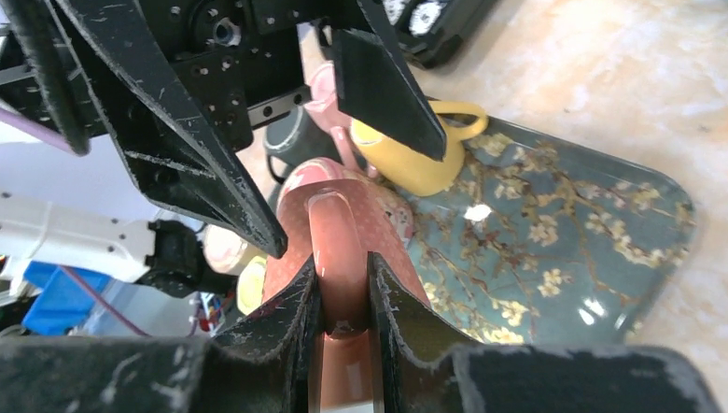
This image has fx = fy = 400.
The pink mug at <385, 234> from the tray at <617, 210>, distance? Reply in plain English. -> It's about 0.241 m.
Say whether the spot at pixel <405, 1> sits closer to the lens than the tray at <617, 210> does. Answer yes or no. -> No
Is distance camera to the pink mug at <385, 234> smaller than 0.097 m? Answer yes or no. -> No
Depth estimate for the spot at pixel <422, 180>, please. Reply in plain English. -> It's about 0.403 m away.
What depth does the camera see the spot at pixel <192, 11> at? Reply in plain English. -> Roughly 0.166 m from the viewpoint.
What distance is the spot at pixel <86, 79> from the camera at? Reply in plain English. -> Maybe 0.140 m.
